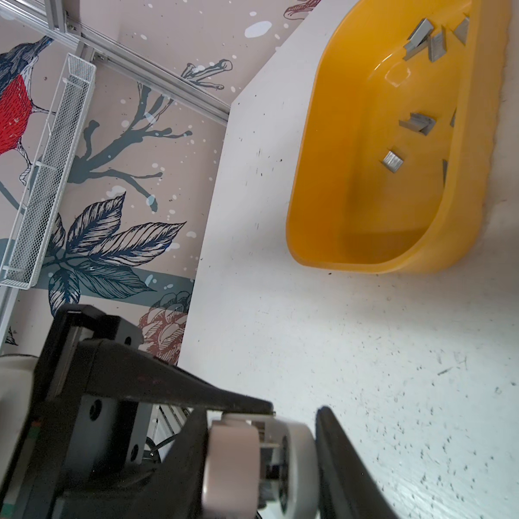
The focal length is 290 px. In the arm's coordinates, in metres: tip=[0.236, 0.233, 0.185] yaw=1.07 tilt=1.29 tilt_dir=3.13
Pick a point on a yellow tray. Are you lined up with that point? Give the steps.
Yellow tray: at (376, 220)
Where the gripper would land, going straight down: (258, 421)
Error right in the image ~ -0.041 m (measured in the arm's xy plane; from this camera angle, the point appears right of the landing spot)
Error up in the image ~ 0.167 m
Image right, in the arm's axes = (cos(yaw), sin(yaw)) = (cos(1.07), sin(1.07)) = (0.480, 0.877)
Image up, in the arm's axes = (-sin(yaw), cos(yaw)) = (-0.877, 0.480)
Move = error right * image right + error up * image up = -0.041 * (0.480, 0.877) + 0.167 * (-0.877, 0.480) = (-0.166, 0.044) m
New position = tip + move = (0.236, 0.233) + (-0.166, 0.044) = (0.070, 0.277) m
Distance to move = sqrt((-0.166)**2 + 0.044**2) = 0.172 m
Lined up (within 0.02 m)? 0.172 >= 0.02, so no
